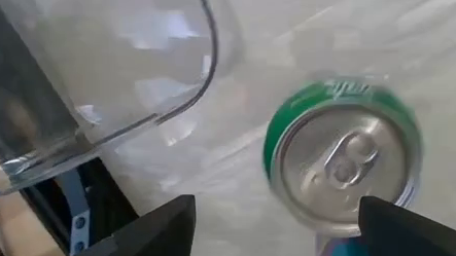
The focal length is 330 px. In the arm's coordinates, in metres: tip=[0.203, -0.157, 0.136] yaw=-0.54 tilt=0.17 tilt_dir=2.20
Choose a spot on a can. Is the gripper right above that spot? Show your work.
Can: pixel (343, 144)
Going straight down, the gripper lands at: (286, 188)
Gap right in the picture: about 0.020 m
Gap up in the picture: about 0.018 m
Picture right, in the arm's axes = (cos(yaw), sin(yaw)) = (cos(-0.54), sin(-0.54)) = (0.858, -0.514)
Picture up, in the arm's axes = (-sin(yaw), cos(yaw)) = (0.514, 0.858)
Move = gap right * picture right + gap up * picture up = 0.020 * (0.858, -0.514) + 0.018 * (0.514, 0.858) = (0.026, 0.005) m
Target = tip + move = (0.203, -0.157) + (0.026, 0.005) = (0.229, -0.152) m
Distance to move = sqrt(0.026^2 + 0.005^2) = 0.026 m
Lined up (within 0.02 m)? 0.026 >= 0.02, so no
